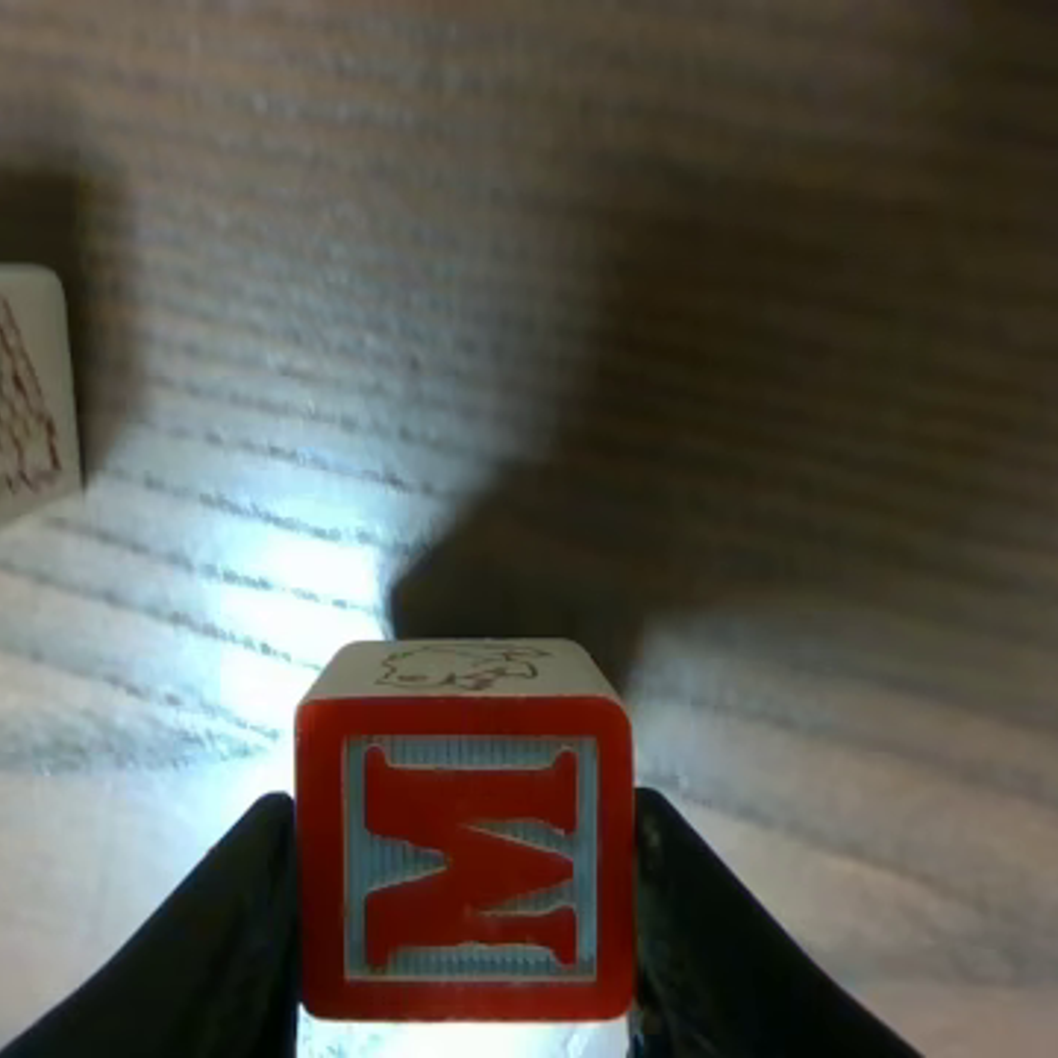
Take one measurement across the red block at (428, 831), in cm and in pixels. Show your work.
True size: about 2.9 cm
Endpoints: (301, 833), (630, 828)
Apparent size = sqrt((630 - 301)^2 + (833 - 828)^2) = 329 px
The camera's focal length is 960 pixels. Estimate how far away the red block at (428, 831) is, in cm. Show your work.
Distance = focal length * true size / apparent size = 960 * 2.9 / 329 = 8.5 cm
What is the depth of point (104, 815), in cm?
13.9
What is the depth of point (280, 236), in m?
0.11
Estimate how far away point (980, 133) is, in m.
0.10
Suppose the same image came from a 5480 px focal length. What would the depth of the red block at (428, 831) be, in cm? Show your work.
Distance = focal length * true size / apparent size = 5480 * 2.9 / 329 = 48.3 cm
